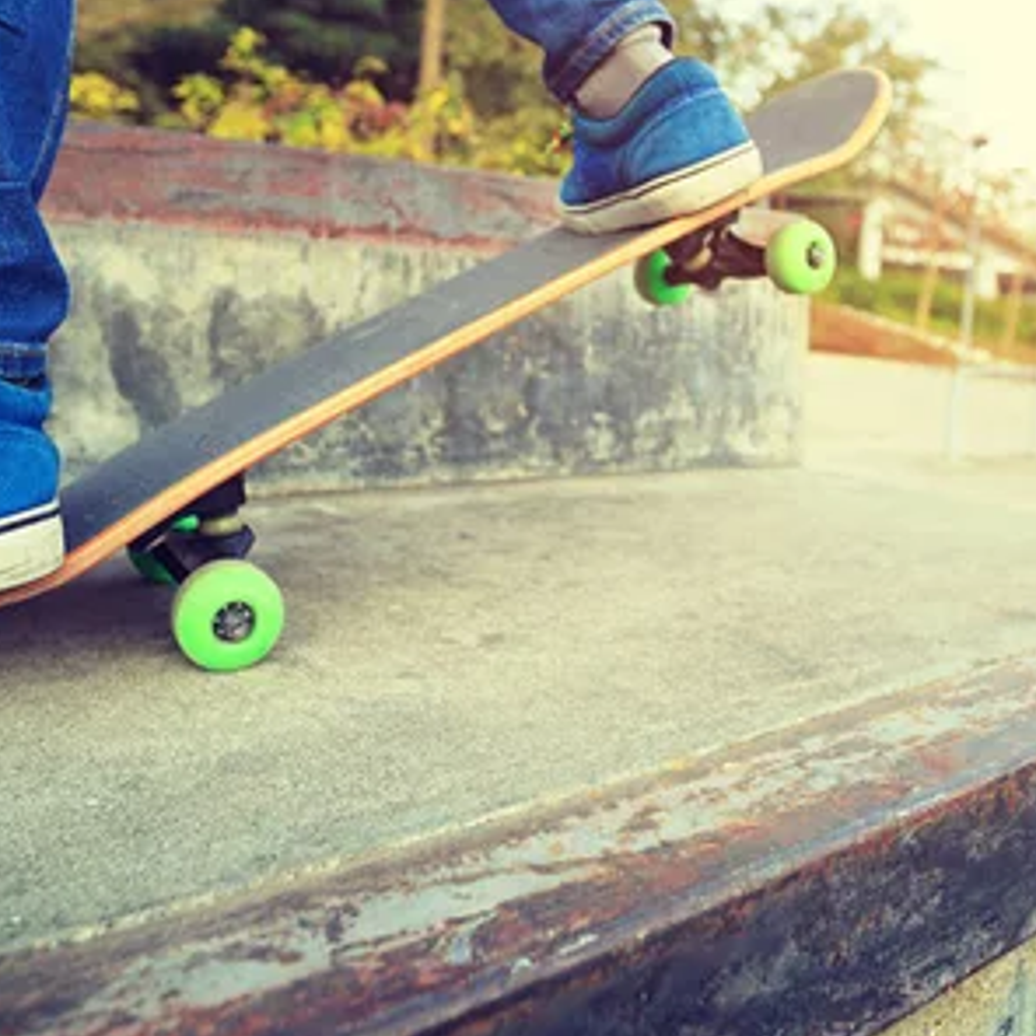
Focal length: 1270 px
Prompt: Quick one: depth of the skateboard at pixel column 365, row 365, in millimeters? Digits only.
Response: 812

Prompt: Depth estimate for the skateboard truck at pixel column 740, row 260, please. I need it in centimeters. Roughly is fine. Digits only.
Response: 102

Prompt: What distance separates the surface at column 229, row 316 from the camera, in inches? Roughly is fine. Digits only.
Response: 48

